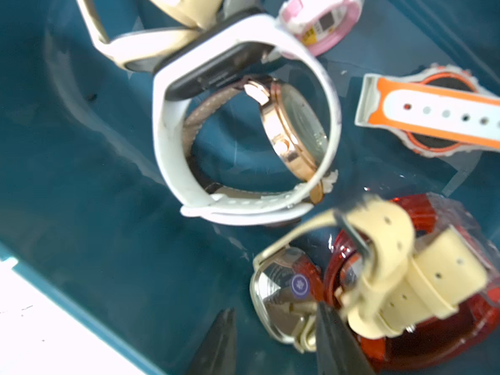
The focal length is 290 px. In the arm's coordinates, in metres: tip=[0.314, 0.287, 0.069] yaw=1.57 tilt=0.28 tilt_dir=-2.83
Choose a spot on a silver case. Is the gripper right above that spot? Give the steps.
Silver case: at (282, 297)
Spot straight below the gripper: (280, 273)
Error right in the picture: about 0.001 m
Error up in the picture: about -0.008 m
Picture right, in the arm's axes = (cos(yaw), sin(yaw)) = (cos(1.57), sin(1.57)) = (0.001, 1.000)
Picture up, in the arm's axes = (-sin(yaw), cos(yaw)) = (-1.000, 0.001)
Move = error right * picture right + error up * picture up = 0.001 * (0.001, 1.000) + (-0.008) * (-1.000, 0.001) = (0.008, 0.001) m
New position = tip + move = (0.314, 0.287) + (0.008, 0.001) = (0.322, 0.288) m
Length of the move = sqrt(0.008^2 + 0.001^2) = 0.008 m
Lined up (within 0.02 m)? 0.008 < 0.02, so yes
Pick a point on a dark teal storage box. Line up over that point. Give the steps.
Dark teal storage box: at (3, 177)
Spot straight below the gripper: (280, 273)
Error right in the picture: about -0.097 m
Error up in the picture: about 0.043 m
Picture right, in the arm's axes = (cos(yaw), sin(yaw)) = (cos(1.57), sin(1.57)) = (0.001, 1.000)
Picture up, in the arm's axes = (-sin(yaw), cos(yaw)) = (-1.000, 0.001)
Move = error right * picture right + error up * picture up = -0.097 * (0.001, 1.000) + 0.043 * (-1.000, 0.001) = (-0.043, -0.097) m
New position = tip + move = (0.314, 0.287) + (-0.043, -0.097) = (0.271, 0.190) m
Length of the move = sqrt((-0.043)^2 + (-0.097)^2) = 0.106 m
Lined up to begin with (within 0.02 m)? 0.106 >= 0.02, so no
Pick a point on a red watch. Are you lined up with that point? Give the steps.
Red watch: at (443, 336)
Spot straight below the gripper: (280, 273)
Error right in the picture: about 0.071 m
Error up in the picture: about -0.023 m
Picture right, in the arm's axes = (cos(yaw), sin(yaw)) = (cos(1.57), sin(1.57)) = (0.001, 1.000)
Picture up, in the arm's axes = (-sin(yaw), cos(yaw)) = (-1.000, 0.001)
Move = error right * picture right + error up * picture up = 0.071 * (0.001, 1.000) + (-0.023) * (-1.000, 0.001) = (0.023, 0.071) m
New position = tip + move = (0.314, 0.287) + (0.023, 0.071) = (0.337, 0.358) m
Length of the move = sqrt(0.023^2 + 0.071^2) = 0.075 m
Lined up (within 0.02 m)? 0.075 >= 0.02, so no
